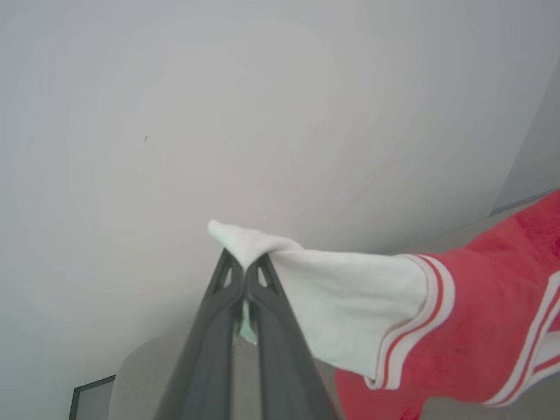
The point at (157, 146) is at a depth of 41.1 centimeters.
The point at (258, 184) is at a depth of 50.2 centimeters.
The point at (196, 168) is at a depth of 45.3 centimeters.
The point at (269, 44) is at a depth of 36.3 centimeters.
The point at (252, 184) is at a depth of 50.0 centimeters.
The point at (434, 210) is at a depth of 67.1 centimeters.
